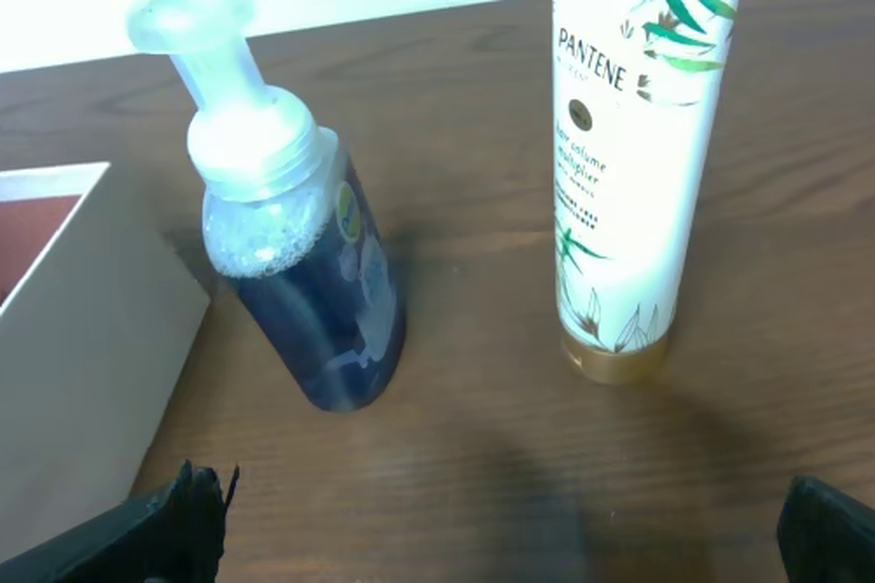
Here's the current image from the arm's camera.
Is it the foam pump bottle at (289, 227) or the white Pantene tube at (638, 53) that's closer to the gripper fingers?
The white Pantene tube.

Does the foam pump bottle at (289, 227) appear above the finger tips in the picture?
Yes.

